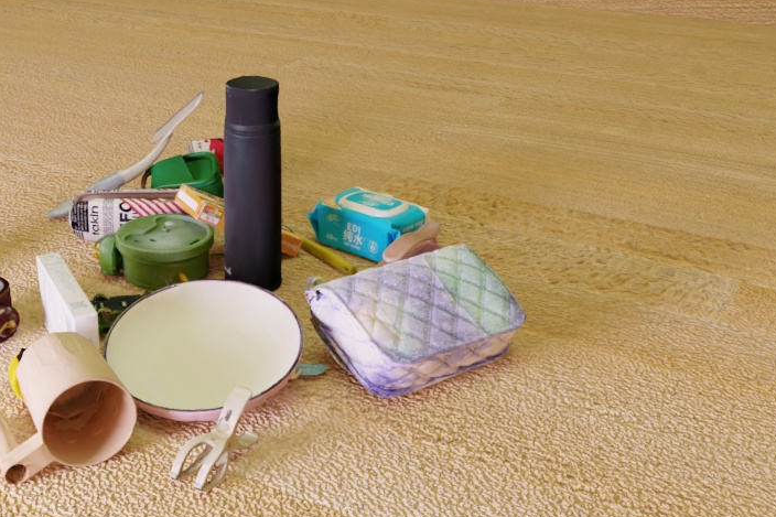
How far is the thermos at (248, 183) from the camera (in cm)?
115.8
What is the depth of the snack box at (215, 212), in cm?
125.1
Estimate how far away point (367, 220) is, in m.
1.247
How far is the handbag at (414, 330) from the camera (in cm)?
101.3
